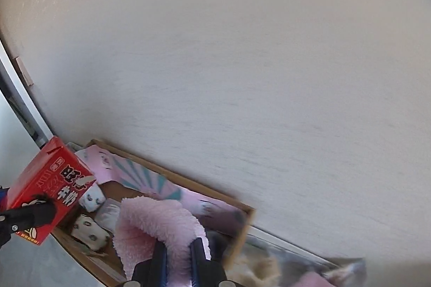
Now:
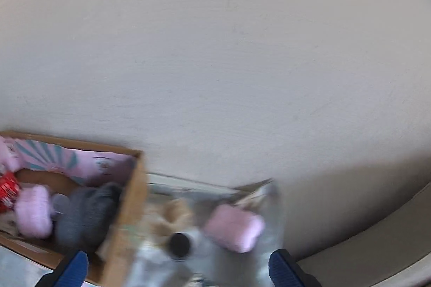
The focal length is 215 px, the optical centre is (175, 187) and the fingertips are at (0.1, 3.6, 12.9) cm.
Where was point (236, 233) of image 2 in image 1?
out of view
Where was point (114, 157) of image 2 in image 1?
[222, 206]
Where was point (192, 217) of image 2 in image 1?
[279, 277]
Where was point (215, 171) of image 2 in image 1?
[314, 239]
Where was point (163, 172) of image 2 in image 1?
[264, 228]
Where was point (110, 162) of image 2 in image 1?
[216, 208]
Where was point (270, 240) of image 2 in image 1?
out of view
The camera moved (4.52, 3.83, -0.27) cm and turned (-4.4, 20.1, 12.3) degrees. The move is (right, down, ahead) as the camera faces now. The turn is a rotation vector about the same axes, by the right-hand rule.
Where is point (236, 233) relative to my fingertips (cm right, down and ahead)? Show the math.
Match in image 1: out of view, so can't triangulate
Depth by eye: about 26.8 cm
Right of the camera: about 7.9 cm
Down from the camera: about 5.9 cm
Offset = (right, down, depth) - fingertips = (7.9, 5.9, 26.8) - (0.1, 3.6, 12.9) = (7.8, 2.3, 13.9) cm
Would closing now pinch that exact spot? no
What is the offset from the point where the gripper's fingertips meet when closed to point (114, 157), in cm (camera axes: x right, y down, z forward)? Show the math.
Match in image 1: (222, 206)
Lens distortion: too large to triangulate
Depth by eye: about 27.0 cm
Right of the camera: about -7.9 cm
Down from the camera: about -3.9 cm
Offset = (right, down, depth) - fingertips = (-7.9, -3.9, 27.0) - (0.1, 3.6, 12.9) = (-8.0, -7.5, 14.1) cm
Would closing now pinch that exact spot? no
